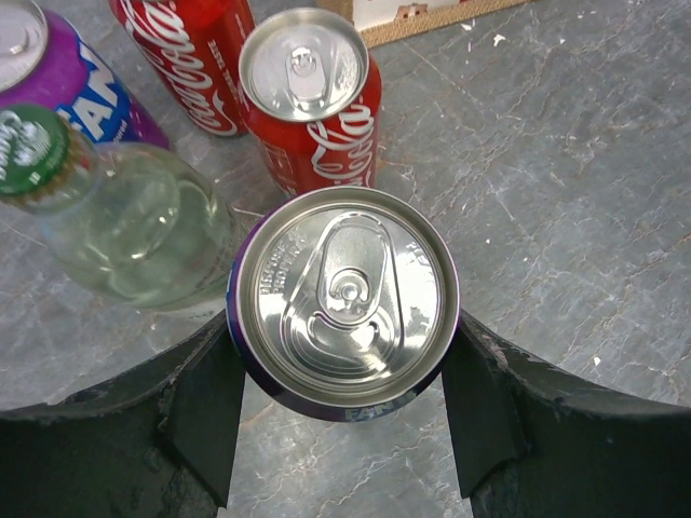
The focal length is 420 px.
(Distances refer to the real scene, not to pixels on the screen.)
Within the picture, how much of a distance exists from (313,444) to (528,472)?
0.192m

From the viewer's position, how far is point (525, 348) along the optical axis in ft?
0.832

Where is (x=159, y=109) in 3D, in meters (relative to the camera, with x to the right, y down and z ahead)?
(-0.137, -0.106, 0.298)

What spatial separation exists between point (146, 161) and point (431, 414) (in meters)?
0.199

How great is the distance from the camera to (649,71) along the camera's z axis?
29.7 cm

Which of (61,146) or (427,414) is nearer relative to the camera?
(61,146)

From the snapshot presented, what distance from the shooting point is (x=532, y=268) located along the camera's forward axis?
0.265 m

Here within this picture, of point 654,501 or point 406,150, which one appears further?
point 406,150

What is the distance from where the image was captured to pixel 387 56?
11.98 inches

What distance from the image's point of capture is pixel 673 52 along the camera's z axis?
301 mm

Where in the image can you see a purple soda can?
(343, 297)

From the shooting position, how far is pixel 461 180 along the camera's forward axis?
280mm

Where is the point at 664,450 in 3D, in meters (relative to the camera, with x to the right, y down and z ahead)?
(0.034, 0.021, 0.046)

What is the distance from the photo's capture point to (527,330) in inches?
10.08

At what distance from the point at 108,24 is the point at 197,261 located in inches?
10.34

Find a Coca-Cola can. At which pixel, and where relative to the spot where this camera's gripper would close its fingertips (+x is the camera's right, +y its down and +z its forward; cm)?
(313,92), offset (-1.3, -8.6, 2.1)

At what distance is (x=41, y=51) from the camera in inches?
7.01

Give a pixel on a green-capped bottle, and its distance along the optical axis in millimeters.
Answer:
[140, 221], 147 millimeters

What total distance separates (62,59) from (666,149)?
0.356 meters

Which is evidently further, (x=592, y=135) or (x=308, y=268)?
(x=592, y=135)
